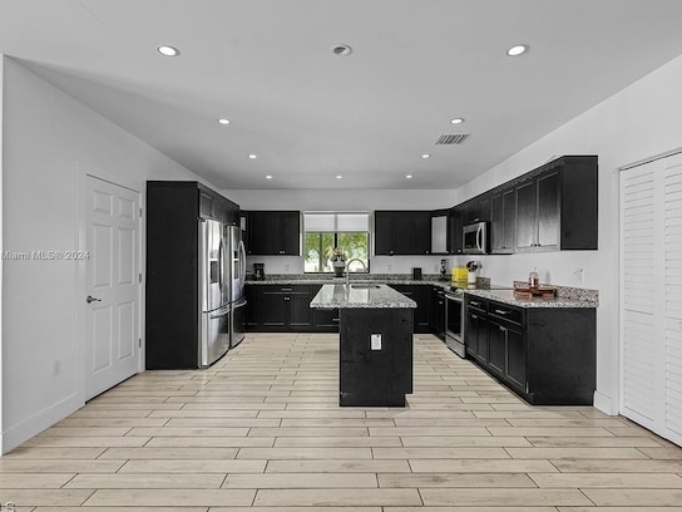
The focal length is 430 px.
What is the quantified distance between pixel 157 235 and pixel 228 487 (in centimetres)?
339

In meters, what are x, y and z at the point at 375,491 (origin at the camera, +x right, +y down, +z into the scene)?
(0.19, 1.32, 2.45)

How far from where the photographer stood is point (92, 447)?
299cm

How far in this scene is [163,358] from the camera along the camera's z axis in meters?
5.07

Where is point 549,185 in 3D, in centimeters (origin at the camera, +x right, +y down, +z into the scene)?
(197, -67, 416)

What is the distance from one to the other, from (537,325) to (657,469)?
1.39m

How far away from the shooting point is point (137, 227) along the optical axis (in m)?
4.87

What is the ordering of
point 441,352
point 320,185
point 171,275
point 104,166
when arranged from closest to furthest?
1. point 104,166
2. point 171,275
3. point 441,352
4. point 320,185

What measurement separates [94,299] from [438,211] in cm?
578

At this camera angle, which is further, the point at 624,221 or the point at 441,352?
the point at 441,352

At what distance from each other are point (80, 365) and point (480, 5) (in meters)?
4.09

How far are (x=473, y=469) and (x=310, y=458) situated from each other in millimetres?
1030

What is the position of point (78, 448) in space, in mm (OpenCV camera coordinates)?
(-1826, 1337, 2968)

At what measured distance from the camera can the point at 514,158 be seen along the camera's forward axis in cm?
576

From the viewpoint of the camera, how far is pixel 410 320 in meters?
3.89

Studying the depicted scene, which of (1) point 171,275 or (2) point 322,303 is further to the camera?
(1) point 171,275

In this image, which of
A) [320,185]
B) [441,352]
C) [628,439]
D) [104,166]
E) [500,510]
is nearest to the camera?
[500,510]

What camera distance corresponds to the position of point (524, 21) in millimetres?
2509

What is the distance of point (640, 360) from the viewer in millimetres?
3480

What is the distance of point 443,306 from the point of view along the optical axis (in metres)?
6.95

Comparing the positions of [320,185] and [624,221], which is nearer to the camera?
[624,221]

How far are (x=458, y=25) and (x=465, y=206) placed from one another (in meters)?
4.56

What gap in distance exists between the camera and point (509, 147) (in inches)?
212
